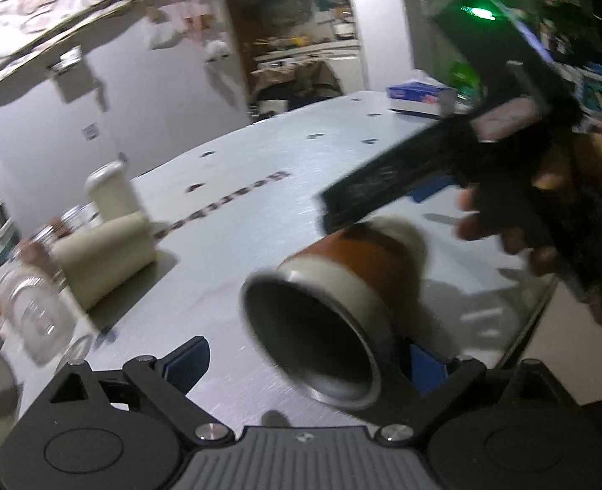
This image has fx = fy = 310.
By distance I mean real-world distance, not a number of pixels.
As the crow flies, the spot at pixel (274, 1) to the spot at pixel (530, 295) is 3.62m.
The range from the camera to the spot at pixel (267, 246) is 0.30m.
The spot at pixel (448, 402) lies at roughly 0.07m from the camera.
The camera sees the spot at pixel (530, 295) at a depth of 0.18m.
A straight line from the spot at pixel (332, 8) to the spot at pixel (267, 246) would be 2.86m long.
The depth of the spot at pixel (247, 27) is 2.94m.
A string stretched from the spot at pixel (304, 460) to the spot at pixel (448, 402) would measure 0.04m.
